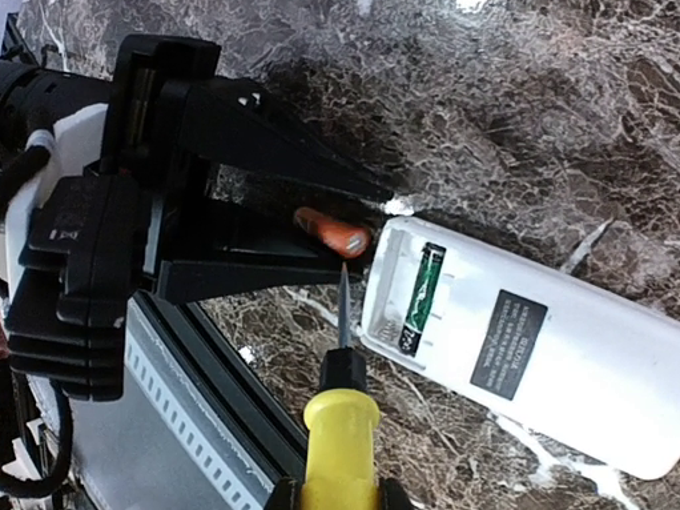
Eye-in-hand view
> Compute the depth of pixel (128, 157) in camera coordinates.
approx. 5.3 inches
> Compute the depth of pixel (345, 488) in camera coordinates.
approx. 3.3 inches
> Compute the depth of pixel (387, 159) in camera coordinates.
approx. 6.9 inches
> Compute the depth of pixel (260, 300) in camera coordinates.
approx. 9.2 inches
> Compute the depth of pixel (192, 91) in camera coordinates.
approx. 4.9 inches
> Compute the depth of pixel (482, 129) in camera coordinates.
approx. 5.9 inches
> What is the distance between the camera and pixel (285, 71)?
approx. 7.7 inches
